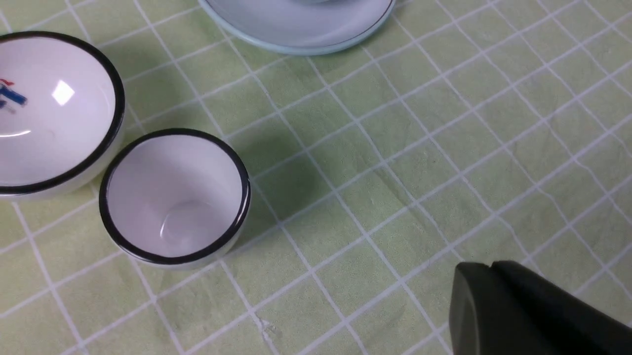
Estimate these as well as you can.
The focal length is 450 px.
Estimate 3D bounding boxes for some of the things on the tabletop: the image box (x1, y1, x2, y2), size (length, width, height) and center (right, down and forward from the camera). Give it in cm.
- white bowl: [99, 128, 251, 269]; [7.6, 7.5, 7.5]; [-8.0, 2.3, 27.3] cm

